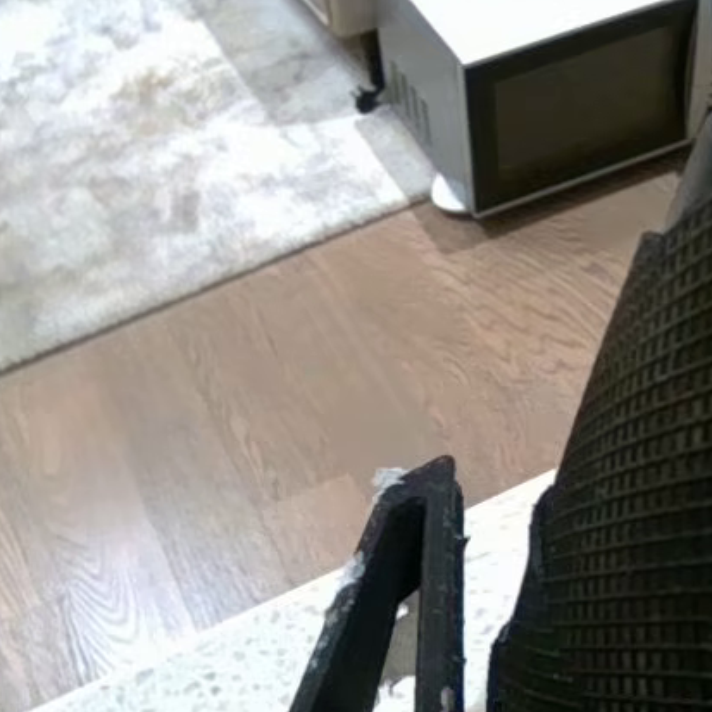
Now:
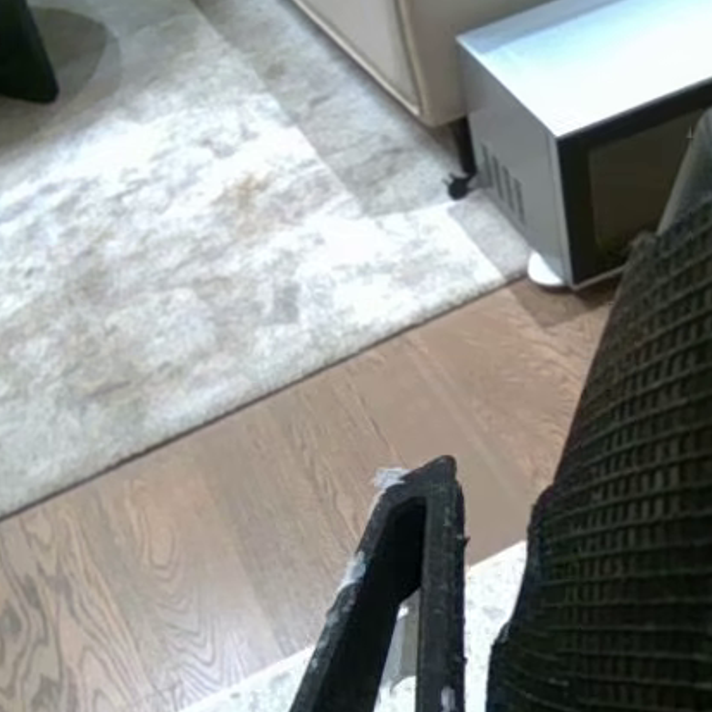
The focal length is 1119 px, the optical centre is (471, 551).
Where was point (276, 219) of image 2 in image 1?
[178, 121]
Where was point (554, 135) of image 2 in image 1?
[461, 61]
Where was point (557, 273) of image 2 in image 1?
[460, 199]
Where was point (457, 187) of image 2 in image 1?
[365, 100]
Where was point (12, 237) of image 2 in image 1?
out of view
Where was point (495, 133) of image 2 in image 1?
[404, 50]
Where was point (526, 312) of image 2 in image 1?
[428, 237]
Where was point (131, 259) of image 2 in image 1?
[24, 152]
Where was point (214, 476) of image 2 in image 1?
[107, 387]
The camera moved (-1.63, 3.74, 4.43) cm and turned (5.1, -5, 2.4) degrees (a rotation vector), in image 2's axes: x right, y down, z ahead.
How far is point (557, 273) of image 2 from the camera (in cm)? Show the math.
Same point in image 1: (460, 199)
Lens distortion: small
Without the rotation = (460, 199) rotated by (-5.1, 5, -2.4) degrees = (545, 304)
Parallax in y = 304 - 273 = 31 px
Pixels from centre = 304 - 551 = -247 px
Depth = (focal length * move down - pixels from centre * move ahead) / parallax = (1119 * 3.74 - (-247) * 4.43) / 31 = (4185.06 - (-1094.21)) / 31 = 5279.27 / 31 = 170.3 cm
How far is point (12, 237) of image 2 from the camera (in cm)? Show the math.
Same point in image 1: out of view, so can't triangulate
Depth by eye: about 211.6 cm
